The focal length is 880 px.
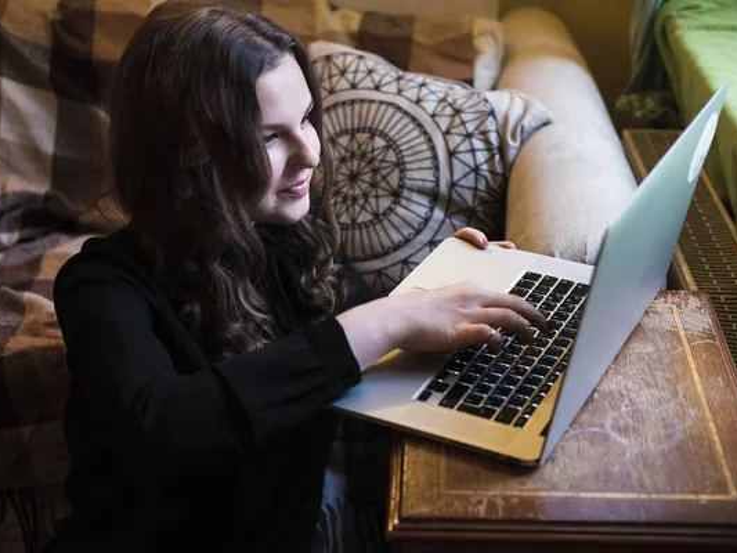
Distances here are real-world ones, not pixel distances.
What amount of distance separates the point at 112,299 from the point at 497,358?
0.37 meters

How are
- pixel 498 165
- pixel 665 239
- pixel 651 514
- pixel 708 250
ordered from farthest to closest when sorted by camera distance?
pixel 498 165 → pixel 708 250 → pixel 665 239 → pixel 651 514

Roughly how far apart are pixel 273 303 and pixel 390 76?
2.33 feet

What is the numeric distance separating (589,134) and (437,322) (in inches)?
30.9

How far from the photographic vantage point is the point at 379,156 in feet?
5.07

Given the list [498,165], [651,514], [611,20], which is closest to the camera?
[651,514]

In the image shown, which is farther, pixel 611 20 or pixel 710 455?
pixel 611 20

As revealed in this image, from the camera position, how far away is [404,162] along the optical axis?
154cm

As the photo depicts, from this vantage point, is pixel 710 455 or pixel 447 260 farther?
pixel 447 260

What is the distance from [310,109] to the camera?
100 centimetres

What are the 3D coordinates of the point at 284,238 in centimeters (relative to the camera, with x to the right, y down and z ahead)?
(-10, -5, 108)

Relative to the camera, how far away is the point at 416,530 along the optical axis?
0.69 metres

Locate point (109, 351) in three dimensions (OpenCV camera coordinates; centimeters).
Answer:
(-23, 7, 78)

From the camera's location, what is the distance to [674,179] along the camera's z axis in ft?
2.51

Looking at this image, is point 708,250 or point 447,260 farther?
point 708,250

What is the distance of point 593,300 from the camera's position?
657 mm

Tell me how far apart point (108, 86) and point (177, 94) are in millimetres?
843

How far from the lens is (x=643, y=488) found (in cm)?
71

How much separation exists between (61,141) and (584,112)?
0.95 meters

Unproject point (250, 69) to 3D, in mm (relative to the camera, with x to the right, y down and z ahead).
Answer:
(-119, -208, 885)

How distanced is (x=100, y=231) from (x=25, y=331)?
331 millimetres

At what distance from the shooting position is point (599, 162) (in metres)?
1.40

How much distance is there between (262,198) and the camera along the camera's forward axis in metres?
0.93
